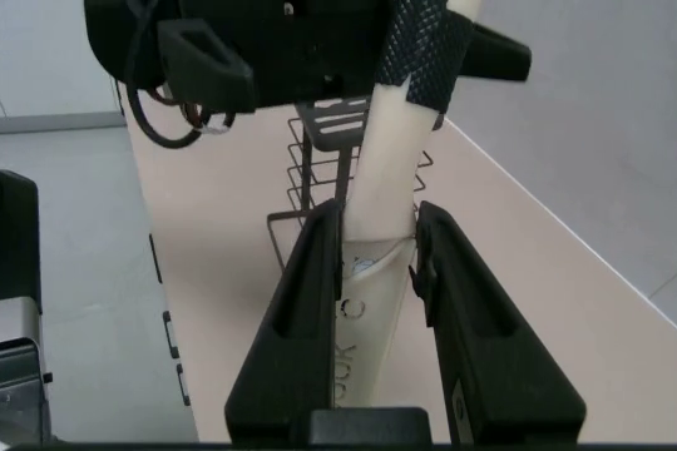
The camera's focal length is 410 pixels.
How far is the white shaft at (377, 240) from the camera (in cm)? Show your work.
Physical span ≈ 2.1 cm
Endpoints: (344, 235), (414, 247)
Span in pixels = sqrt((414 - 344)^2 + (247 - 235)^2) = 71 px
Depth = focal length * physical span / span in pixels = 410 * 2.1 / 71 = 12.1 cm
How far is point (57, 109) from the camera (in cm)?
158.4
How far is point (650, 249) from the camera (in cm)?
54.0
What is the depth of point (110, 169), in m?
1.65
